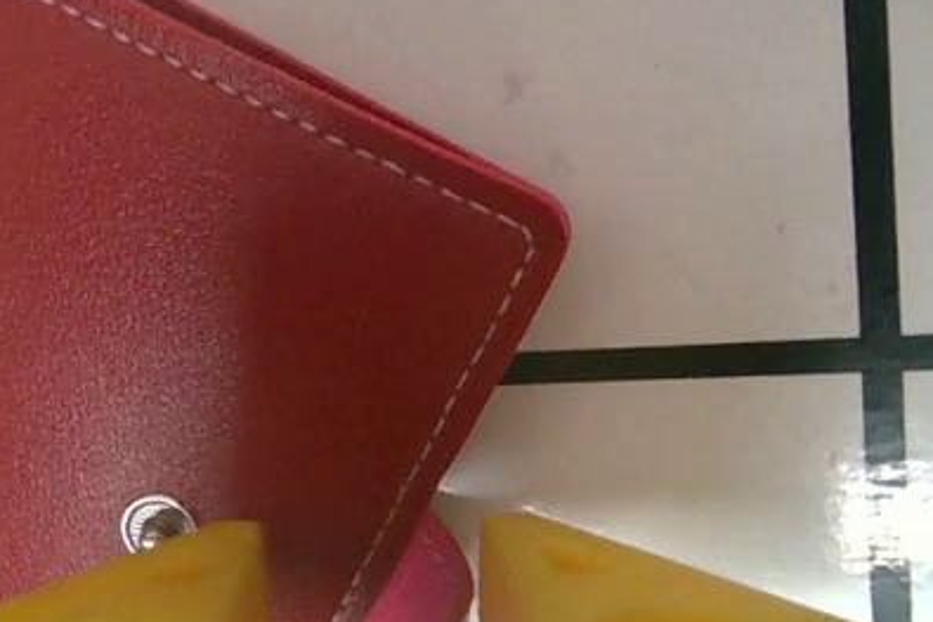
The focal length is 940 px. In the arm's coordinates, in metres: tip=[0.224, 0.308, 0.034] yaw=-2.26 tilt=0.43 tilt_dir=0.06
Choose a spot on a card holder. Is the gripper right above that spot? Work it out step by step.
Card holder: pixel (164, 334)
Where the gripper would land: (380, 554)
Gap right in the image ≈ -0.022 m
Gap up in the image ≈ 0.022 m
Image right, in the arm's axes = (cos(yaw), sin(yaw)) = (cos(-2.26), sin(-2.26)) = (-0.636, -0.772)
Image up, in the arm's axes = (-sin(yaw), cos(yaw)) = (0.772, -0.636)
Move = gap right × image right + gap up × image up = -0.022 × (-0.636, -0.772) + 0.022 × (0.772, -0.636) = (0.031, 0.003) m
Goal = tip + move = (0.224, 0.308) + (0.031, 0.003) = (0.255, 0.311) m
Length of the move = √(0.031² + 0.003²) = 0.031 m
Lined up (within 0.02 m)? 0.031 ≥ 0.02, so no
